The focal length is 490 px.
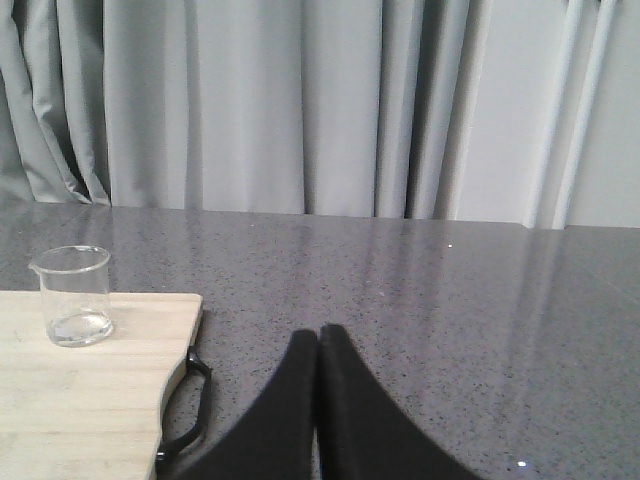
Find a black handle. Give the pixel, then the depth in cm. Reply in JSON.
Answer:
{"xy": [190, 401], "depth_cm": 33.6}

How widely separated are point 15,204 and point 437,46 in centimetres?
65.7

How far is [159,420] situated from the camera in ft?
0.962

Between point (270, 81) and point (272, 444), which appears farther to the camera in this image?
point (270, 81)

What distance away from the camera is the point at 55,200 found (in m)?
0.743

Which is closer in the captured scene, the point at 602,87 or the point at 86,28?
the point at 86,28

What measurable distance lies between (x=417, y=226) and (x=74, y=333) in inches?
20.07

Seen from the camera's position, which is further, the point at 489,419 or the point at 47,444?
the point at 489,419

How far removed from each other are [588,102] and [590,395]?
0.505 m

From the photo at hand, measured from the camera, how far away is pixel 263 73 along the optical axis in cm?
70.0

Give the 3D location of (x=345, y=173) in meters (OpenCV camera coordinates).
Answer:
(0.034, -0.087, 0.759)

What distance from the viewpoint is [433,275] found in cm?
56.7

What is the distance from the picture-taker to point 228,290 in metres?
0.500

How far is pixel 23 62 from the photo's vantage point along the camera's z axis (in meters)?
0.662

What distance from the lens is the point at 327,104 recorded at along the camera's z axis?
741mm

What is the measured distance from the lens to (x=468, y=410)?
344 millimetres

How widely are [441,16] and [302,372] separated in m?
0.719

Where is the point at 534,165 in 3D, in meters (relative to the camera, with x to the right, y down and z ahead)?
(0.327, -0.099, 0.766)
